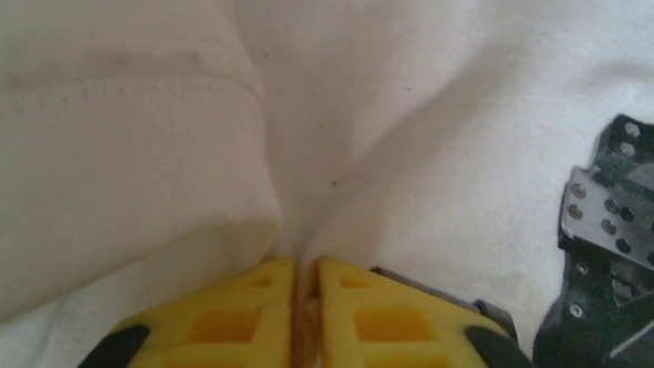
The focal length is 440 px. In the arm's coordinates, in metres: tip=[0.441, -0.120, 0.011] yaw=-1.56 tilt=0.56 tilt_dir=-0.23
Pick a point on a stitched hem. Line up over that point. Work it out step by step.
Stitched hem: at (115, 80)
Where the gripper would land: (306, 280)
Error right in the image ~ -0.036 m
Error up in the image ~ 0.038 m
Image right, in the arm's axes = (cos(yaw), sin(yaw)) = (cos(-1.56), sin(-1.56)) = (0.011, -1.000)
Image up, in the arm's axes = (-sin(yaw), cos(yaw)) = (1.000, 0.011)
Move = error right * image right + error up * image up = -0.036 * (0.011, -1.000) + 0.038 * (1.000, 0.011) = (0.038, 0.036) m
New position = tip + move = (0.441, -0.120) + (0.038, 0.036) = (0.479, -0.084) m
Distance to move = sqrt(0.038**2 + 0.036**2) = 0.052 m
Lined up to begin with (within 0.02 m)? 0.052 >= 0.02, so no
